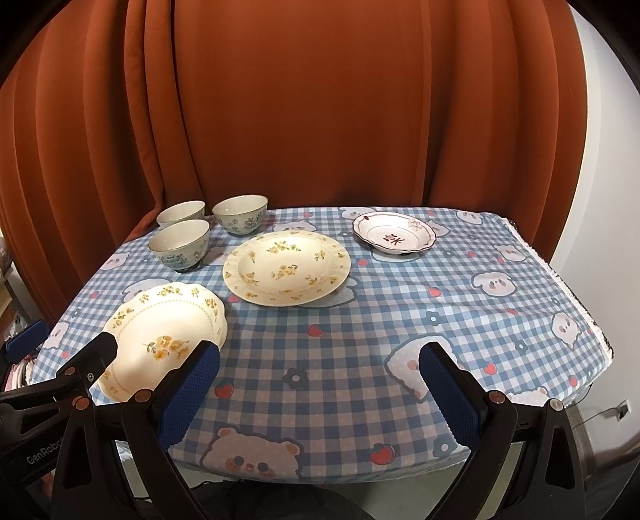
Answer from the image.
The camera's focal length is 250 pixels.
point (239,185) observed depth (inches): 23.8
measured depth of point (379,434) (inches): 8.3
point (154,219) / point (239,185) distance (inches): 10.7
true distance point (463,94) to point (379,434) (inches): 29.6
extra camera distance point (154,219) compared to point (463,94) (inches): 5.8
